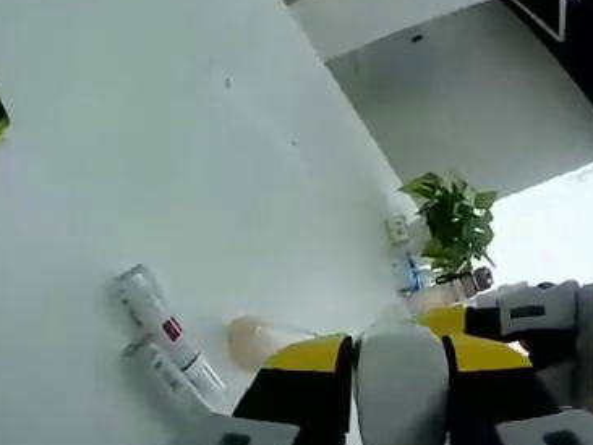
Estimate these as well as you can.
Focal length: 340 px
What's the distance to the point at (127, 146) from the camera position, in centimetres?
I'd say 29.1 cm.

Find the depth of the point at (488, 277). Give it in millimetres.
Maybe 883 mm.

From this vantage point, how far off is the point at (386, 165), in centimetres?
150.8 cm from the camera.

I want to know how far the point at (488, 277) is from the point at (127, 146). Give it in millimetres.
Close to 959 mm.

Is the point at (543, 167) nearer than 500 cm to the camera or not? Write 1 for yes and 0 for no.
1

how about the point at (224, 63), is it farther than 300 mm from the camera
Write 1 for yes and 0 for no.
1

